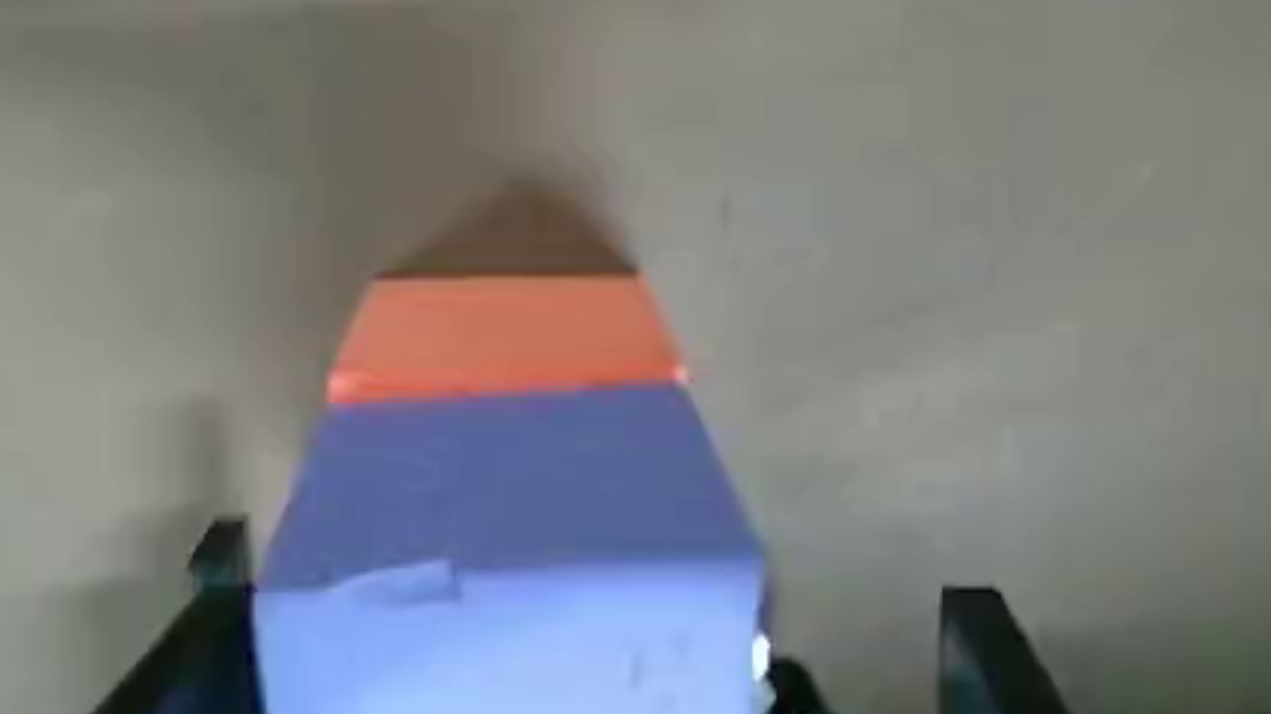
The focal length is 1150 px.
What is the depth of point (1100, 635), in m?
0.29
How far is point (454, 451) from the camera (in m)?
0.15
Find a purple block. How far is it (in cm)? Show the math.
Location: (508, 602)
Endpoints: (259, 651), (751, 642)
Span in the image = √((751 - 259)² + (651 - 642)²) = 492 px
True span ≈ 5.2 cm
Distance = focal length · true span / span in the image = 1150 · 5.2 / 492 = 12.2 cm
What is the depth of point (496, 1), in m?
0.24
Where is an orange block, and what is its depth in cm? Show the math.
Location: (496, 336)
Endpoints: (341, 343), (660, 322)
Span in the image = √((660 - 341)² + (343 - 322)²) = 320 px
True span ≈ 5.8 cm
Distance = focal length · true span / span in the image = 1150 · 5.8 / 320 = 20.8 cm
